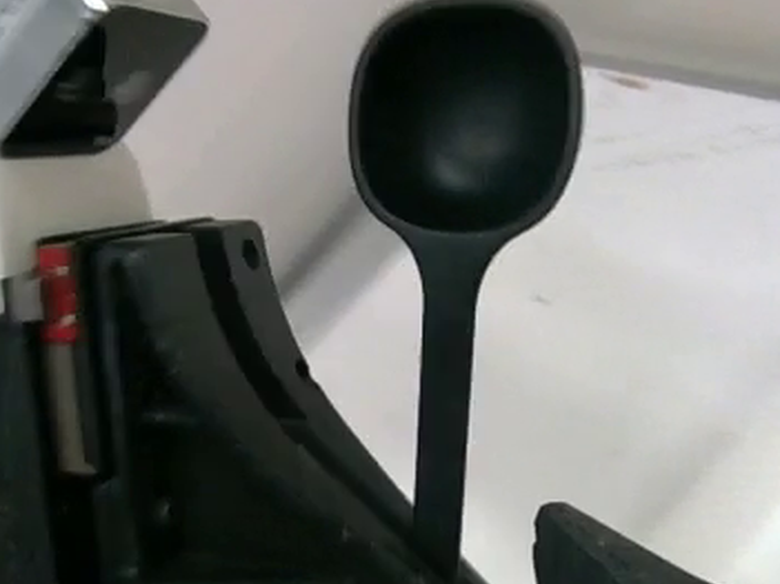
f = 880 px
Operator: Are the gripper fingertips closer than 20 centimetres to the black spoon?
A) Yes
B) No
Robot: A) Yes
